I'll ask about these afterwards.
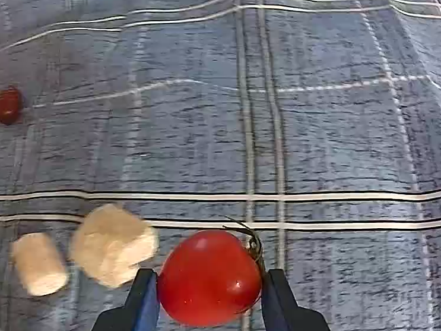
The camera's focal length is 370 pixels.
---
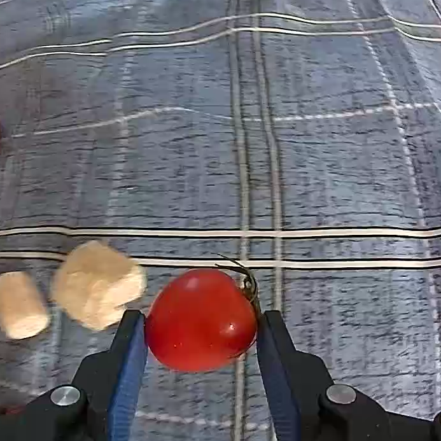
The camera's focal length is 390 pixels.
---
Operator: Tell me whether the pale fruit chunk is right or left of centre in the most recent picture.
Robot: left
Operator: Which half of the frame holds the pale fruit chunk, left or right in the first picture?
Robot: left
